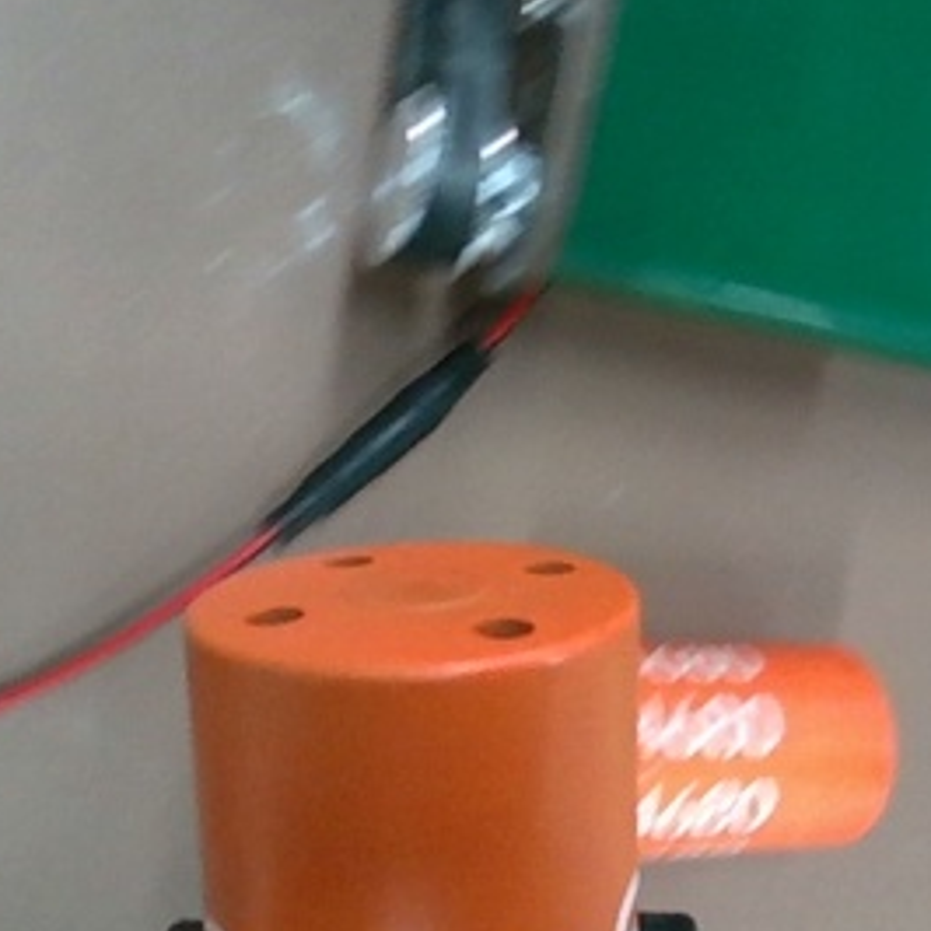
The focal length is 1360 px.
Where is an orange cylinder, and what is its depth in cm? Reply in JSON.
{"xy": [411, 708], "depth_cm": 11.2}
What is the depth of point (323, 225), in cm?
28.0
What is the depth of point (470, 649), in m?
0.12
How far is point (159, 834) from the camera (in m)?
0.29
